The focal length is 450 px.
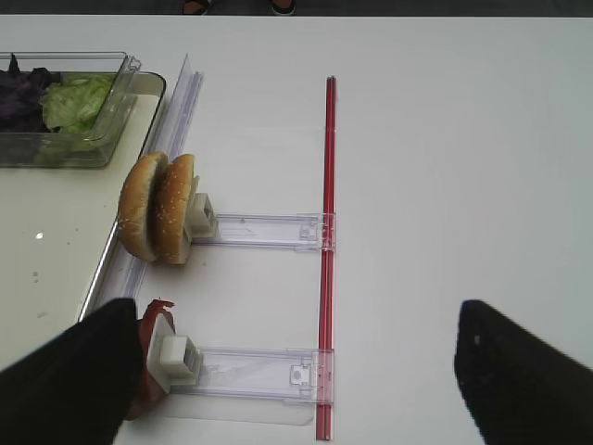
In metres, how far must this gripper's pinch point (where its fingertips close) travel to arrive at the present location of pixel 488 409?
0.047

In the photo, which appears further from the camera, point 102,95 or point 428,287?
point 102,95

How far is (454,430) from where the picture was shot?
0.307m

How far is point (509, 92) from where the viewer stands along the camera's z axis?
506 mm

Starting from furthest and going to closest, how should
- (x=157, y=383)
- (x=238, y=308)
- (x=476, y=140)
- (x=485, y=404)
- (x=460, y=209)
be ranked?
(x=476, y=140)
(x=460, y=209)
(x=238, y=308)
(x=157, y=383)
(x=485, y=404)

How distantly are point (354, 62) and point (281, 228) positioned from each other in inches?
9.90

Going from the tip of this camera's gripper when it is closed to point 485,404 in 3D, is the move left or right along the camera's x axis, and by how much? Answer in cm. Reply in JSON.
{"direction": "right", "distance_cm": 4.2}

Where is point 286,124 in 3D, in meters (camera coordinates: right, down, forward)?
(-0.013, -0.090, 0.486)

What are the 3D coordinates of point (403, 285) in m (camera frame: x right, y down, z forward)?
(0.085, 0.062, 0.369)

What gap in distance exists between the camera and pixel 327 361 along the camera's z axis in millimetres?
336

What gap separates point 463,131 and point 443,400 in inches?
10.71

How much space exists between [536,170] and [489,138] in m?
0.054

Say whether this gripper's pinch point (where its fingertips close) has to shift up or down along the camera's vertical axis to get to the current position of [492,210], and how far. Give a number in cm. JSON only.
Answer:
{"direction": "up", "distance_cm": 3.1}

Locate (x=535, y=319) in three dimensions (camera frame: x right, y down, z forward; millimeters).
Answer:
(181, 85, 350)

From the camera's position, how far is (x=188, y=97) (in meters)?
0.516

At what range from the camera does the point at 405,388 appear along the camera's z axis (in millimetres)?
323

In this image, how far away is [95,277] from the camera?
35.8cm

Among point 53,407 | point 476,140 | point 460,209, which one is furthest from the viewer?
point 476,140

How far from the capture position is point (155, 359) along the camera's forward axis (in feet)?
0.959

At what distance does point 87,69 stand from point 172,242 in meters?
0.278

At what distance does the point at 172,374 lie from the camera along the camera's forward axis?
31.0 cm

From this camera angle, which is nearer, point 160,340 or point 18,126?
point 160,340

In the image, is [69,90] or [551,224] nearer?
[551,224]

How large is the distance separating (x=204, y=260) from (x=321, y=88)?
0.812ft

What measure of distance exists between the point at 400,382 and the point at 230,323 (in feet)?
0.443

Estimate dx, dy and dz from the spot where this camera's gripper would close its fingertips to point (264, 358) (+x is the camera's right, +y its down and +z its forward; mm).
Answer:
(-26, 79, 220)

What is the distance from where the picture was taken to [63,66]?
0.508 meters
